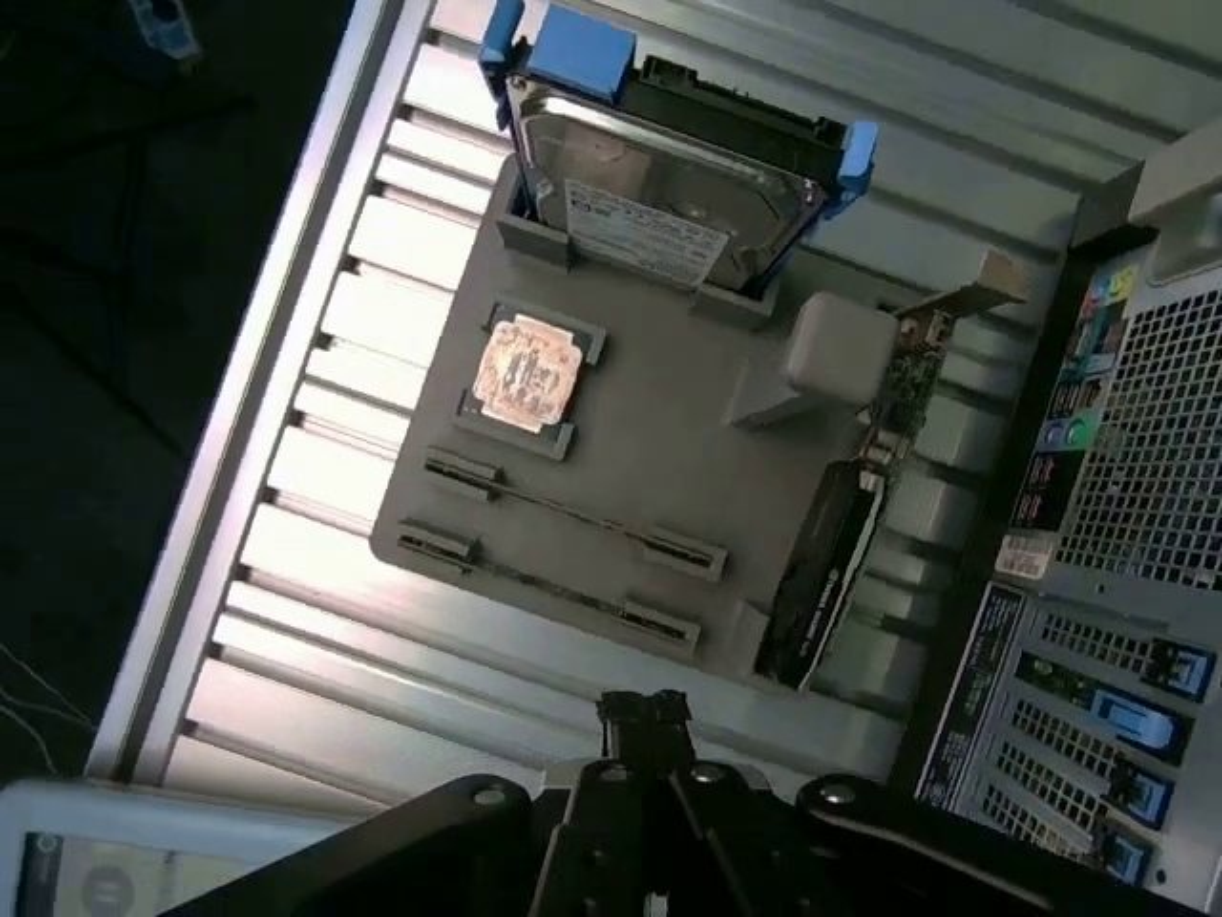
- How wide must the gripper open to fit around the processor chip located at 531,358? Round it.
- Approximately 4 cm
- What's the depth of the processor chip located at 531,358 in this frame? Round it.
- Approximately 34 cm
